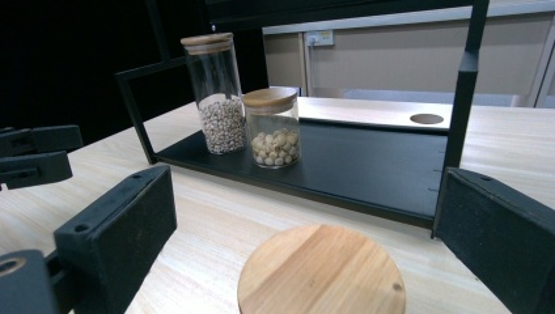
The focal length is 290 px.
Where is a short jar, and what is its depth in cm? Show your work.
Location: (272, 131)
Edge pixels: (248, 130), (298, 125)
Apparent size = √((298 − 248)² + (130 − 125)²) = 50 px
Real size ≈ 6.5 cm
Depth = focal length × real size / apparent size = 290 × 6.5 / 50 = 37.7 cm
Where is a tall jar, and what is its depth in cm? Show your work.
Location: (219, 98)
Edge pixels: (206, 35), (224, 153)
Apparent size = √((224 − 206)² + (153 − 35)²) = 119 px
Real size ≈ 16.6 cm
Depth = focal length × real size / apparent size = 290 × 16.6 / 119 = 40.5 cm
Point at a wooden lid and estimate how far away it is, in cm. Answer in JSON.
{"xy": [321, 271], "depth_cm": 15.4}
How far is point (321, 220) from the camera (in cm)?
27.4
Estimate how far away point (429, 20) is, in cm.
155.9
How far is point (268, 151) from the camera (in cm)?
36.4
